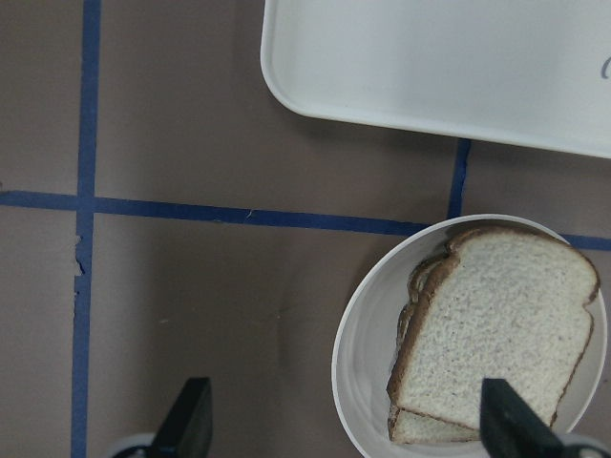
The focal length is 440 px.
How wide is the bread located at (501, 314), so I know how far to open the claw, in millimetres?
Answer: 108
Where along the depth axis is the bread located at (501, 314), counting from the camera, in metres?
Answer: 0.283
